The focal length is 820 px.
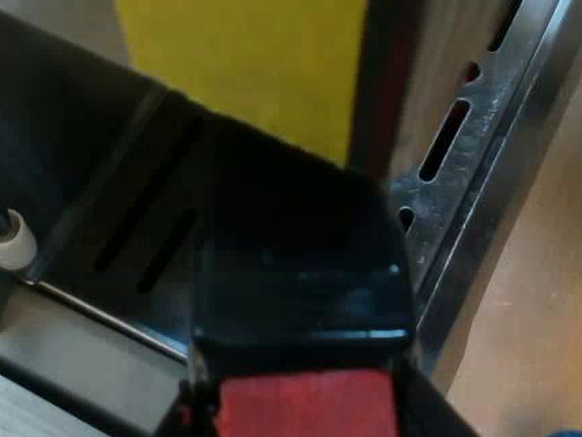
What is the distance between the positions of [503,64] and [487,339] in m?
0.102

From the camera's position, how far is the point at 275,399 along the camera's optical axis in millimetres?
89

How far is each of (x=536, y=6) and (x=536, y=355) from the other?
0.132 meters

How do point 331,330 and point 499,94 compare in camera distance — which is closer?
point 331,330

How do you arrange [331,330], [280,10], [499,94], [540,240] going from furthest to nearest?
[540,240] → [499,94] → [331,330] → [280,10]

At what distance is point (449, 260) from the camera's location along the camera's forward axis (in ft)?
0.883

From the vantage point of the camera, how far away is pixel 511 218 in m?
0.308

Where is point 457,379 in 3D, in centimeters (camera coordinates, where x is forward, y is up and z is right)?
(30.6, -6.0, 6.2)

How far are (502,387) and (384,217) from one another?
0.225 metres

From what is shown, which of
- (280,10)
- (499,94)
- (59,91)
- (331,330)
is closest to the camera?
(280,10)

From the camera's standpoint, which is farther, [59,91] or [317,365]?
[59,91]

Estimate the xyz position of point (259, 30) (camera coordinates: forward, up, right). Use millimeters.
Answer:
(73, 16, -3)

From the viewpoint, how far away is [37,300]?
257 millimetres

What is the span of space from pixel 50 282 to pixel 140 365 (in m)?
0.039

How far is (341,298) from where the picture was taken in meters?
0.092

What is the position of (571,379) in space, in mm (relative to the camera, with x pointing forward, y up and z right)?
(308, -60, 104)

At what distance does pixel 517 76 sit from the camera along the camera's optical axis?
11.99 inches

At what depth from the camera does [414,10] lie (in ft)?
0.227

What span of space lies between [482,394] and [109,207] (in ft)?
0.493

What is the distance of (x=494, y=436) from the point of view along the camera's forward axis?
0.973ft

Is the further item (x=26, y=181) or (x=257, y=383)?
(x=26, y=181)

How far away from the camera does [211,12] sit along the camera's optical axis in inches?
2.89

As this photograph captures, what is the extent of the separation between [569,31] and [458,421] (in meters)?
0.255
